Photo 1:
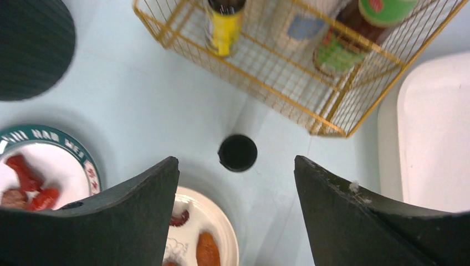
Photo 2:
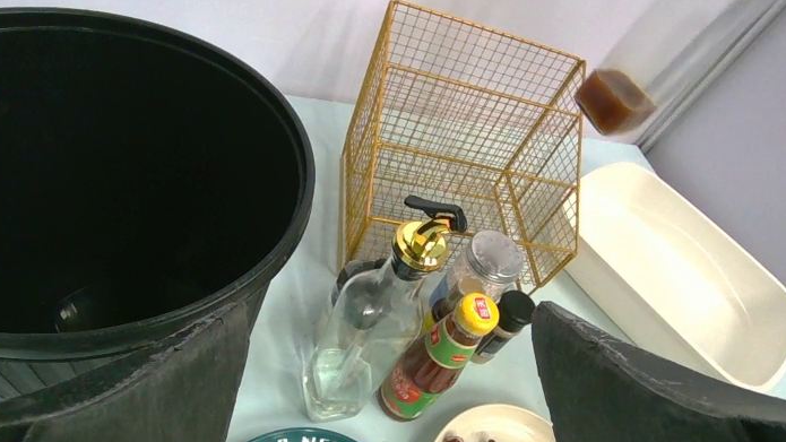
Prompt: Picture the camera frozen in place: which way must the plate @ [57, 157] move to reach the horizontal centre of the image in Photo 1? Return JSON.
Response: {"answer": "right"}

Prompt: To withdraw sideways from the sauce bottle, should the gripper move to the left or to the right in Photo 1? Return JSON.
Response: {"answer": "right"}

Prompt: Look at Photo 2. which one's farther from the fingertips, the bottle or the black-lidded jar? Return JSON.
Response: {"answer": "black-lidded jar"}

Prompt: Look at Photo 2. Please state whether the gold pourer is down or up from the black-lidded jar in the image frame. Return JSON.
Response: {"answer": "up"}

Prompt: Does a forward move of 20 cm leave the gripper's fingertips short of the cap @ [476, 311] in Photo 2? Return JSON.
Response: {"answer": false}

